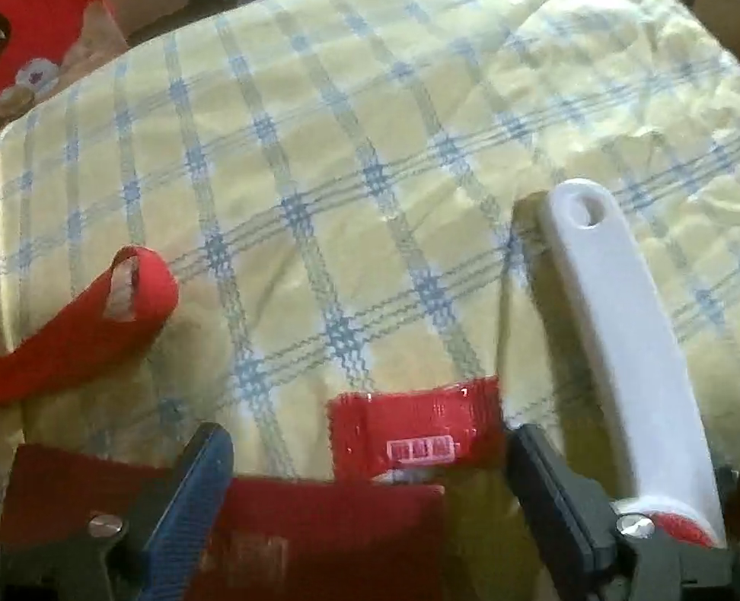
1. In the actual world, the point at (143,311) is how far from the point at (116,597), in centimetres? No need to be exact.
From the point at (143,311) to the point at (116,597) it is 10 cm.
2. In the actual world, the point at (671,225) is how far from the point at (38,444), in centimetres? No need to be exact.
From the point at (671,225) to the point at (38,444) it is 23 cm.
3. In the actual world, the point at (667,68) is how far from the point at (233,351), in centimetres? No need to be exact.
From the point at (667,68) to the point at (233,351) it is 23 cm.
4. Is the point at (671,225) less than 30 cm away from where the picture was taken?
Yes.
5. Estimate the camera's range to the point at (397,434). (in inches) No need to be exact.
The point at (397,434) lies at roughly 5 in from the camera.
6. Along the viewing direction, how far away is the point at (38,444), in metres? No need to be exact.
The camera is separated from the point at (38,444) by 0.12 m.
